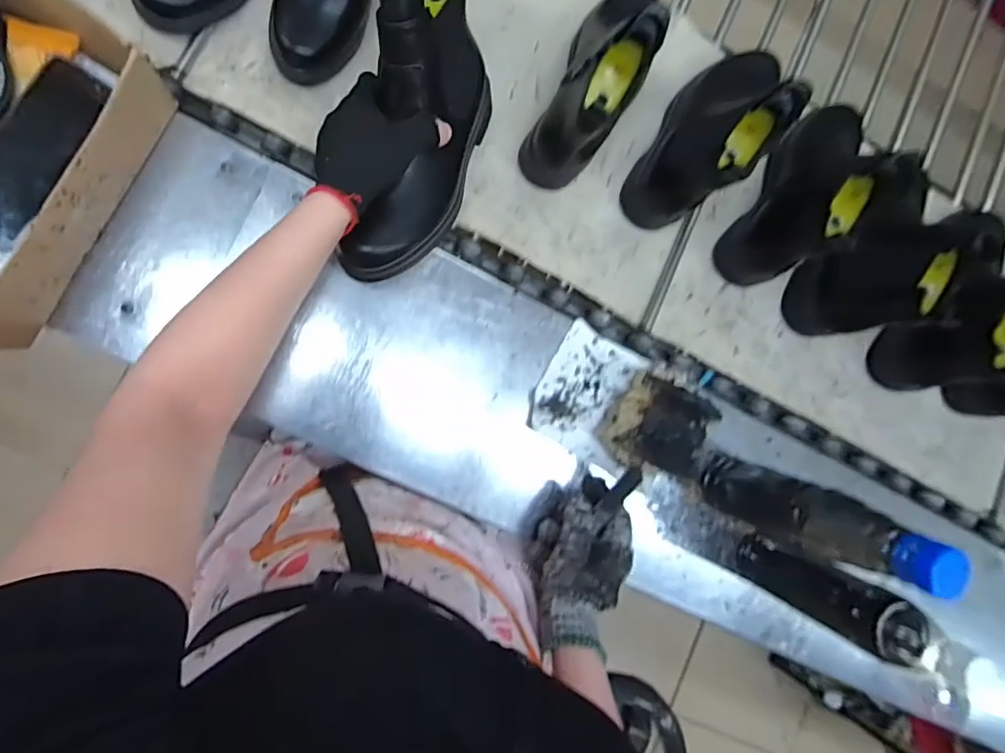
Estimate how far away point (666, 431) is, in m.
0.49
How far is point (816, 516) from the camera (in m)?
0.46
